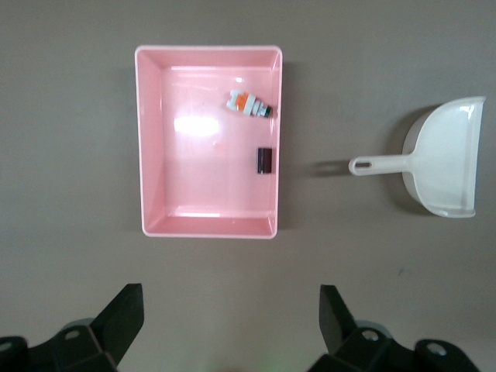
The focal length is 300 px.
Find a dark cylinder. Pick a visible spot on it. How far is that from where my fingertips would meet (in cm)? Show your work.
Where the fingertips would meet: pixel (231, 302), depth ≈ 16.4 cm
Dark cylinder: pixel (264, 161), depth ≈ 58.8 cm
Forward = object depth − fingertip depth = 58.8 − 16.4 = 42.4 cm
Right of the fingertips ≈ 3.8 cm
Down from the fingertips ≈ -11.6 cm
Straight-line distance = √(forward² + right² + down²) = √(42.4² + 3.8² + (-11.6)²) = 44.1 cm
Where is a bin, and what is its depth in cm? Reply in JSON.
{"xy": [153, 148], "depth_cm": 56.1}
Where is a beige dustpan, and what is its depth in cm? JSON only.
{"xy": [446, 167], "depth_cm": 61.0}
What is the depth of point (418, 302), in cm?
65.3
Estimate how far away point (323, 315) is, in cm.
14.3
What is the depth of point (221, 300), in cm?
65.6
